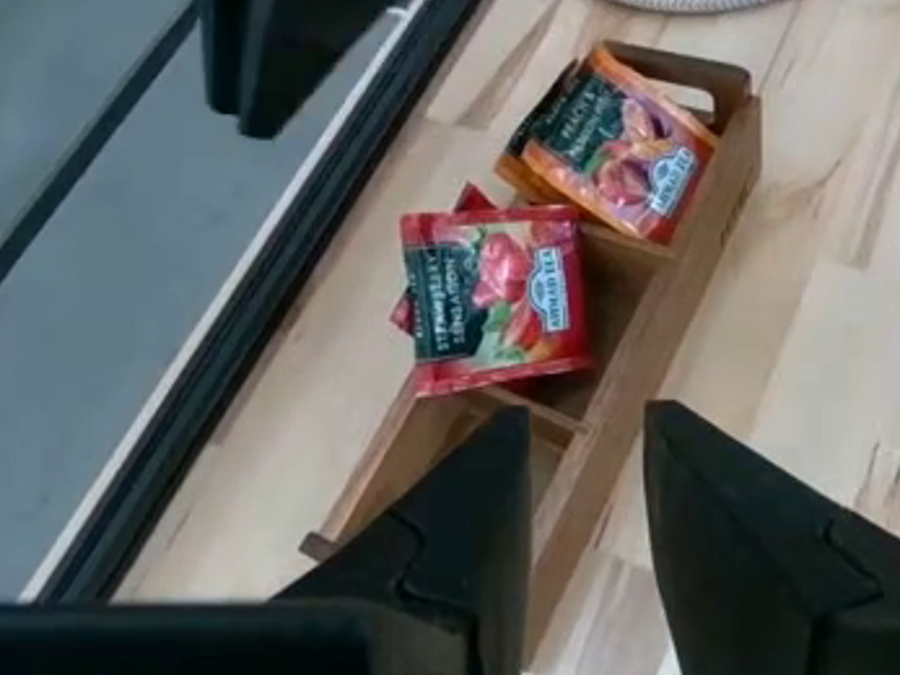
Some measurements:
Question: Would you say the red tea sachet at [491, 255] is wider than 3.3 inches? Answer in JSON.
Answer: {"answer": false}

Question: Direction check: does moving the wooden tray at [647, 279] to the red tea sachet mean going left or right in the image? Answer in JSON.
Answer: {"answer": "left"}

